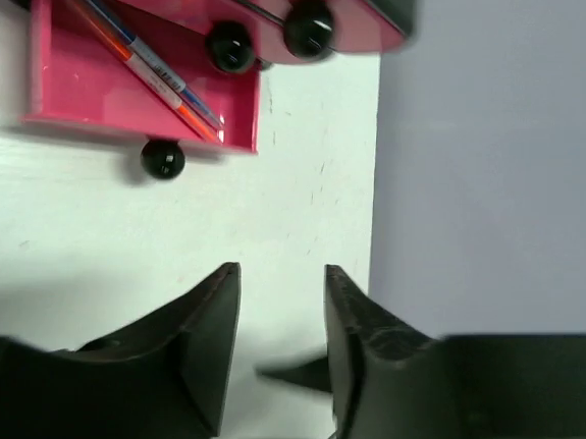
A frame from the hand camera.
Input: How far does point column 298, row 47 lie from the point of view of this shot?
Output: Roughly 0.219 meters
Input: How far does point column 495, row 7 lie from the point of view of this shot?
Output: Roughly 0.601 meters
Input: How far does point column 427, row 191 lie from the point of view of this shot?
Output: Roughly 0.673 meters
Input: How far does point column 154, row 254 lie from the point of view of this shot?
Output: Roughly 0.329 meters
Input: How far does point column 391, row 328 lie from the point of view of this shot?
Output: Roughly 0.085 meters
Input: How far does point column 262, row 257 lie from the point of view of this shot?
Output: Roughly 0.441 meters
